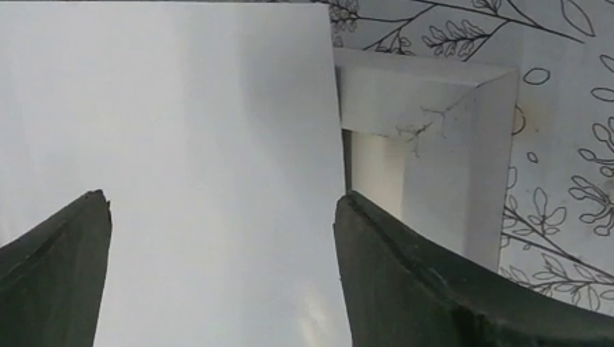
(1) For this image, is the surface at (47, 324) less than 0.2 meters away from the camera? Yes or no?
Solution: Yes.
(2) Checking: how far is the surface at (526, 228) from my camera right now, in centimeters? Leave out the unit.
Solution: 17.3
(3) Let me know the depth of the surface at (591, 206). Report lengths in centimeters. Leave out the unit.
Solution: 16.0
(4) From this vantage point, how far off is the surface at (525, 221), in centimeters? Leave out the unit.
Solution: 17.2
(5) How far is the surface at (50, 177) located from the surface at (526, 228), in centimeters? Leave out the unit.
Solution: 26.3
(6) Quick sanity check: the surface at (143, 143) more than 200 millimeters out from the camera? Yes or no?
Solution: Yes.
